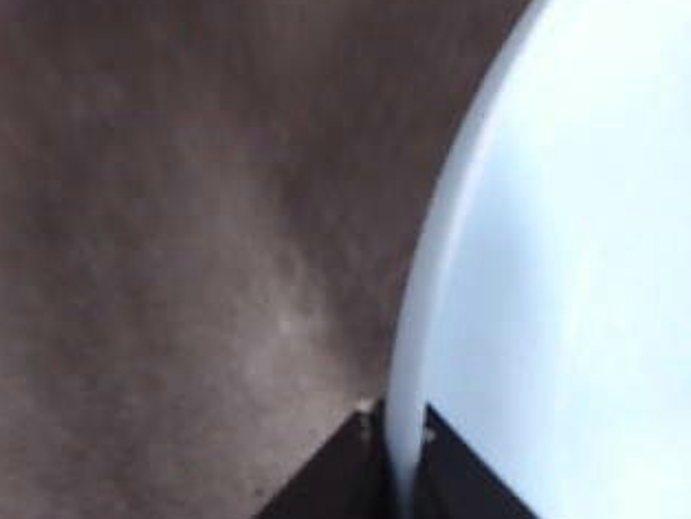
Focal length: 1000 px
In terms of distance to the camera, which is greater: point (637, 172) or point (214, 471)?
Point (214, 471).

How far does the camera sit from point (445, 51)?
25.5 cm.

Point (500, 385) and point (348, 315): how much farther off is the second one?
9.2 cm.

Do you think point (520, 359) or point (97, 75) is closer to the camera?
Point (520, 359).

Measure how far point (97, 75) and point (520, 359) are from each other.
14.0 cm.

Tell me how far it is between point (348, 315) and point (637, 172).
9.9 cm.

